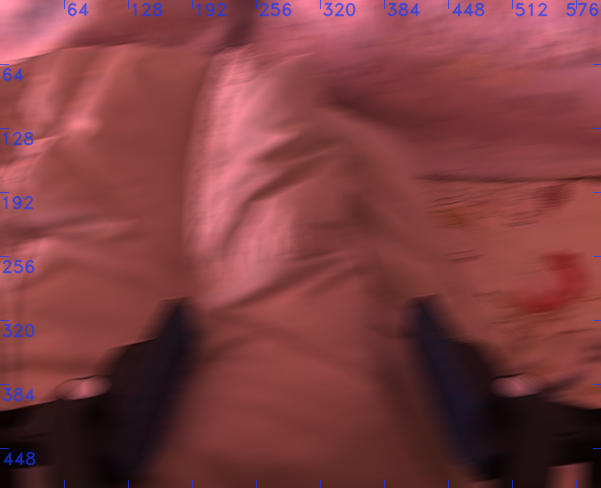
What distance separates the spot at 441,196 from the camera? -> Approximately 23.6 cm
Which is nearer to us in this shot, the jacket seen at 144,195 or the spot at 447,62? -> The jacket seen at 144,195
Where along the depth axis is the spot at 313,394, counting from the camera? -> Approximately 9.1 cm
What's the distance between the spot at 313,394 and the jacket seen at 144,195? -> Approximately 9.6 cm
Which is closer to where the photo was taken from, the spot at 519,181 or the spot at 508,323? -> The spot at 508,323
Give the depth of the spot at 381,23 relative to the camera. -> Approximately 21.2 cm
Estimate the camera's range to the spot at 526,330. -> Approximately 17.2 cm
